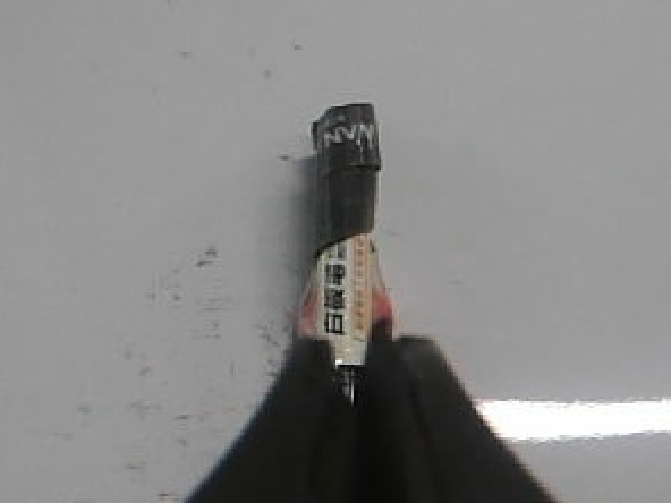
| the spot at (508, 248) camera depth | 35.5 cm |
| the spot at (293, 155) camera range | 36.3 cm |
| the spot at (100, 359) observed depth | 35.1 cm |
